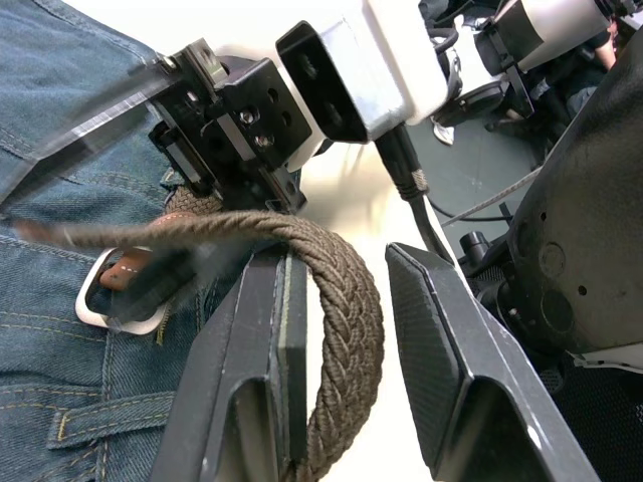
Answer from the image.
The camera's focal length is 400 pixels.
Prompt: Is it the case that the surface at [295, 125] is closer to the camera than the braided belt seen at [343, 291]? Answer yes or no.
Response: no

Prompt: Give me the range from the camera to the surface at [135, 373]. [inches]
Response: Around 6.9 in.

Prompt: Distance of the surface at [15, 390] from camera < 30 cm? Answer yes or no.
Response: yes

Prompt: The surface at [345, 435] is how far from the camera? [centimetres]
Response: I'd say 7.3 cm.

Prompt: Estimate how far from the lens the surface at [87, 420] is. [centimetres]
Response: 15.9 cm from the camera.

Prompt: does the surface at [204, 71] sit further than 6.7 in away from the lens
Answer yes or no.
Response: no

